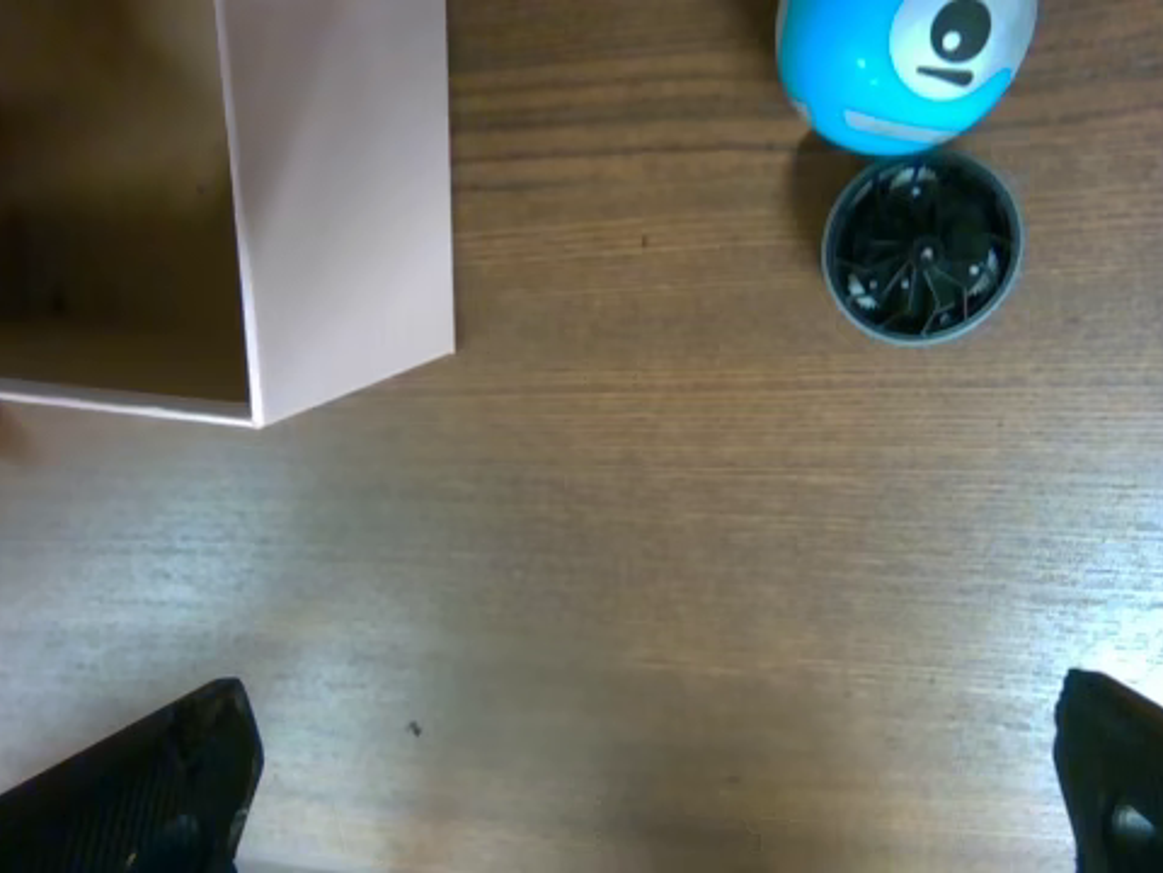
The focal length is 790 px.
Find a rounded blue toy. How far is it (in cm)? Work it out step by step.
Position in the image: (897, 69)
Opposite edges: (781, 77), (1011, 77)
Apparent span = 1011 - 781 = 230 px
True span ≈ 5.3 cm
Depth = focal length · true span / apparent span = 790 · 5.3 / 230 = 18.2 cm
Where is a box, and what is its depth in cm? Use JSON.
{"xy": [161, 234], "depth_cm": 29.3}
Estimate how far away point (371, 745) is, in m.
0.341
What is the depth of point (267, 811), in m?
0.368
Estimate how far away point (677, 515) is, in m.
0.278
